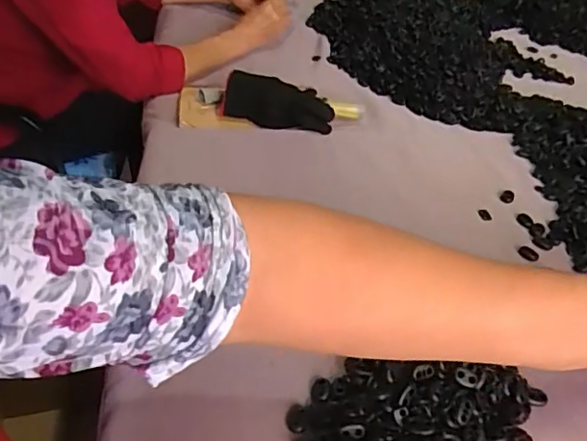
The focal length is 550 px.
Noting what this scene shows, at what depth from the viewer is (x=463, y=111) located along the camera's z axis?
2.743ft

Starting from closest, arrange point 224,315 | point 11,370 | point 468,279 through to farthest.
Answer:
point 11,370 < point 224,315 < point 468,279

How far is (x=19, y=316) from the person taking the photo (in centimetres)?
21.1

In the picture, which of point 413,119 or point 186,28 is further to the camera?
point 186,28

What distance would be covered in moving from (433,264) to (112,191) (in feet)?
0.585

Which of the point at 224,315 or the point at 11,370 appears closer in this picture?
the point at 11,370

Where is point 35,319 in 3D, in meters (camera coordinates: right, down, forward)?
(-0.102, 0.039, 0.215)

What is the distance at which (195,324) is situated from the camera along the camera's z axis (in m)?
0.271

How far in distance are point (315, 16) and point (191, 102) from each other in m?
0.376

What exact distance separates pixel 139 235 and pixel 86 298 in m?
0.036

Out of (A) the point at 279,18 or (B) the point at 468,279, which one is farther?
(A) the point at 279,18

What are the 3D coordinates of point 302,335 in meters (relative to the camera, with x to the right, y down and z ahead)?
(0.005, 0.063, 0.297)

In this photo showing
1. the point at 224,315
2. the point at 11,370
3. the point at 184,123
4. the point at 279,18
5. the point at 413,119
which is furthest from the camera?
the point at 279,18

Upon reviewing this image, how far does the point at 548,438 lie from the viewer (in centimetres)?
45.0

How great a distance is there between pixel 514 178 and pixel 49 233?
64.4 centimetres

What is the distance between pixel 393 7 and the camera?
1010 millimetres

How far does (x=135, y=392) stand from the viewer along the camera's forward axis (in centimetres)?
45.1

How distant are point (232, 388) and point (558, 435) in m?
0.273

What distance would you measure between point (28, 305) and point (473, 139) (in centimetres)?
71.4

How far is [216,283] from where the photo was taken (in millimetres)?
268

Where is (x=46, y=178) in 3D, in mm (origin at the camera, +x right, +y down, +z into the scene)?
(-107, -18, 237)

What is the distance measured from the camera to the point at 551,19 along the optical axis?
111.5 centimetres

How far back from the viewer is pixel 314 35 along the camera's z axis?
104.5 cm
